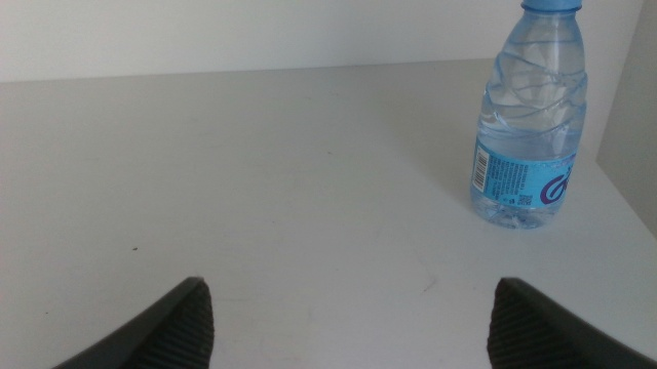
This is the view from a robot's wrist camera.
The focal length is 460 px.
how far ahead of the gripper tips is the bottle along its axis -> 18.1 cm
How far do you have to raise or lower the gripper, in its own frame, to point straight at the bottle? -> up by 2.5 cm
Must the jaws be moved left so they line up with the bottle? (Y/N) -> N
